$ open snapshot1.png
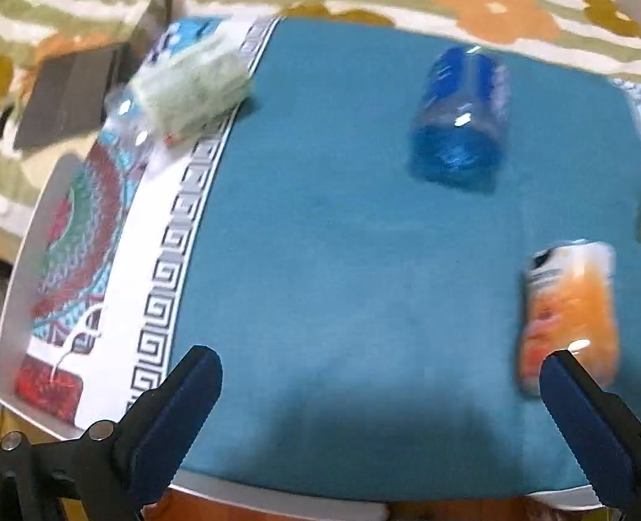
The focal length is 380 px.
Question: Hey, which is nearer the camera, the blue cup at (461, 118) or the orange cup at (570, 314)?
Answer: The orange cup

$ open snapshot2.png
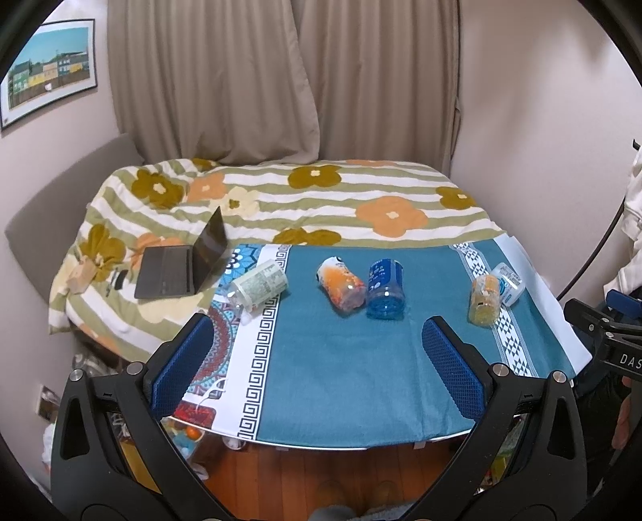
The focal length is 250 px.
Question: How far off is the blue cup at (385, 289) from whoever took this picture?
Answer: 37.2 cm

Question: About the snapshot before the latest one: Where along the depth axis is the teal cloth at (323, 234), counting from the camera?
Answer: 25.0 cm

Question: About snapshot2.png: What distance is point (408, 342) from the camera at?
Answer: 36.0 cm

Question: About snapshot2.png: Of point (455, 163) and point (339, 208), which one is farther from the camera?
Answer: Point (455, 163)

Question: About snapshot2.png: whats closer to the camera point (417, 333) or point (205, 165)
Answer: Point (417, 333)

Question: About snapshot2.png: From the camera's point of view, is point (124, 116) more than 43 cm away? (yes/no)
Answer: Yes

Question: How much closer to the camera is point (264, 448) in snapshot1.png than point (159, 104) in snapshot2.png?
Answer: 88.0 cm

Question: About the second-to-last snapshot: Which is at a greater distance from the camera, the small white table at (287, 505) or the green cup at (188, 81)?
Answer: The green cup

